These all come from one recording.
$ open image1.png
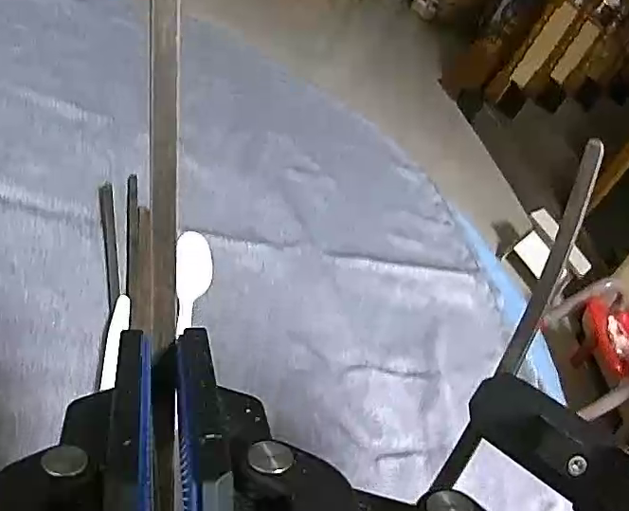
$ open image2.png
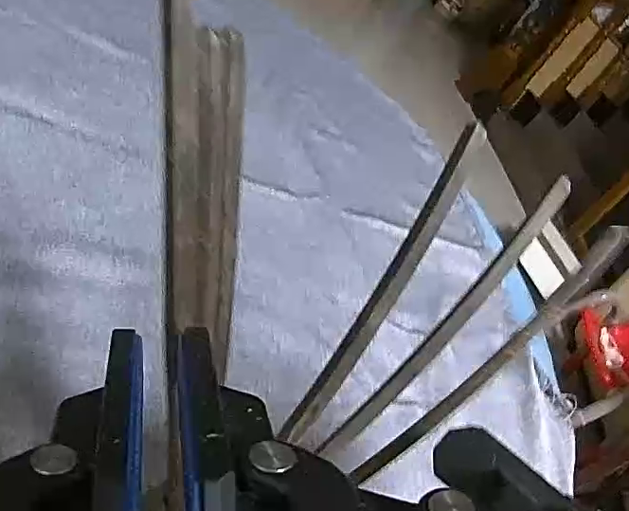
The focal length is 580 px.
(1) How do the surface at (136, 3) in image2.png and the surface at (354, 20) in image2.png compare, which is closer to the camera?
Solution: The surface at (136, 3) in image2.png
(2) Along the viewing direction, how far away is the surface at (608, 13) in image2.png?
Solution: About 287.5 centimetres
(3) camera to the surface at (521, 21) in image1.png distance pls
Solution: About 303.9 centimetres
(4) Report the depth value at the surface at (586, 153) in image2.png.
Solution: About 295.2 centimetres
